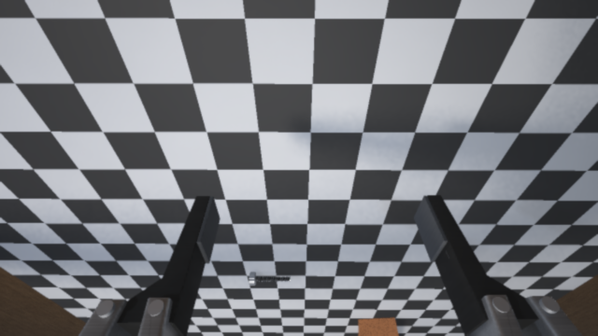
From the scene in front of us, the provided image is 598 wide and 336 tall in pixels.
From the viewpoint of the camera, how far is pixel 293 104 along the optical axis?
0.171 m

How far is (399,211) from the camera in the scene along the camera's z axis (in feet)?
0.800

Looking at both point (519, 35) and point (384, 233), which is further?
point (384, 233)

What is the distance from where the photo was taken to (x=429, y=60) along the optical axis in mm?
152

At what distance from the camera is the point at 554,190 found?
0.225 metres

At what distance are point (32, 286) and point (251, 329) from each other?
30.4 centimetres

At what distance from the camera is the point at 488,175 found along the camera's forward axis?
0.700 ft

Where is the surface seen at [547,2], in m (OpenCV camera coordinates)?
(0.118, -0.079, 0.133)

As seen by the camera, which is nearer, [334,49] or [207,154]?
[334,49]

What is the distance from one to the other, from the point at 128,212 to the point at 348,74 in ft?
0.717

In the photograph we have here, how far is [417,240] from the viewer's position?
27.5 centimetres

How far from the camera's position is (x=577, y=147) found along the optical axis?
194 millimetres

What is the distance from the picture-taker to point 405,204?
0.238 meters

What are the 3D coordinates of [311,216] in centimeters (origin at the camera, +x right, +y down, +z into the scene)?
(1.1, 4.3, 24.9)

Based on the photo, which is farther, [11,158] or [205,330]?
[205,330]

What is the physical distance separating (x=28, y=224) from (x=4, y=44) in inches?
7.41

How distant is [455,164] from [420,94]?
7.1cm
